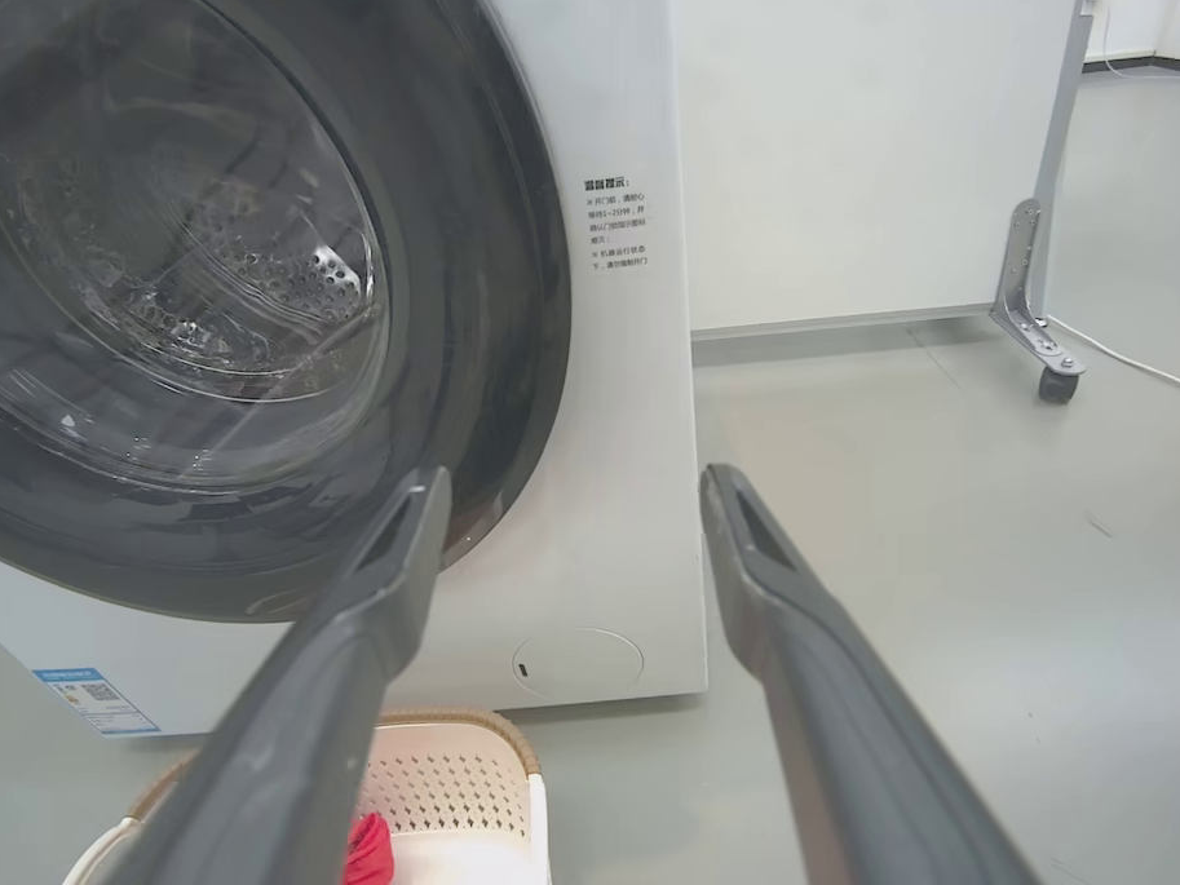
- Would a person facing the camera need to reach to their left to get the caster?
- Yes.
- Is a small leftward camera yaw a good way to centre the caster?
- No.
